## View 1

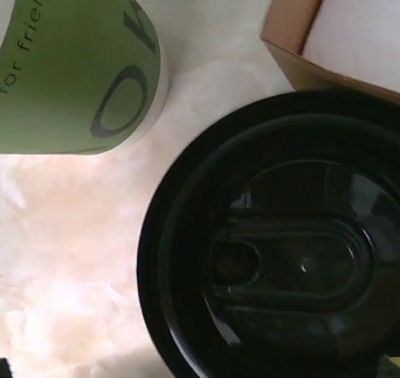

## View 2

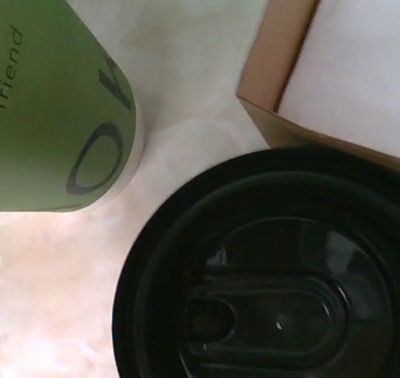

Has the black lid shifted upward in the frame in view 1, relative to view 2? yes
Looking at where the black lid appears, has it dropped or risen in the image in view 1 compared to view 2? risen
